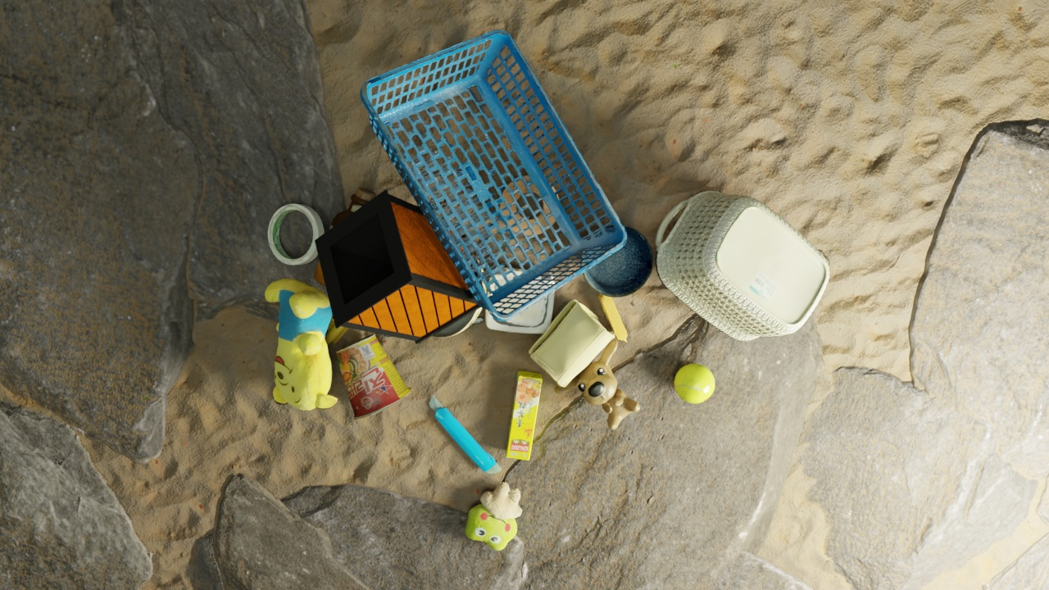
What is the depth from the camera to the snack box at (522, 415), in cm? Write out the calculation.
Edge pixels: (530, 371), (518, 459)
True size across the view ≈ 14.8 cm
Apparent size = √((530 − 518)² + (459 − 371)²) = 89 px
Focal length ≈ 750 px
Depth = focal length × true size / apparent size = 750 × 14.8 / 89 = 124.7 cm
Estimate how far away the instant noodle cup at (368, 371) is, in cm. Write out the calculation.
Edge pixels: (353, 343), (384, 408)
True size across the view ≈ 11.4 cm
Apparent size = √((384 − 353)² + (408 − 343)²) = 72 px
Depth = focal length × true size / apparent size = 750 × 11.4 / 72 = 118.8 cm
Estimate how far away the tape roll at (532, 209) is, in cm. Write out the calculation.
Edge pixels: (509, 182), (538, 235)
True size across the view ≈ 9.5 cm
Apparent size = √((538 − 509)² + (235 − 182)²) = 60 px
Depth = focal length × true size / apparent size = 750 × 9.5 / 60 = 118.8 cm
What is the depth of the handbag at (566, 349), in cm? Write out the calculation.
Edge pixels: (542, 369), (596, 315)
True size across the view ≈ 12.2 cm
Apparent size = √((596 − 542)² + (369 − 315)²) = 76 px
Depth = focal length × true size / apparent size = 750 × 12.2 / 76 = 120.4 cm
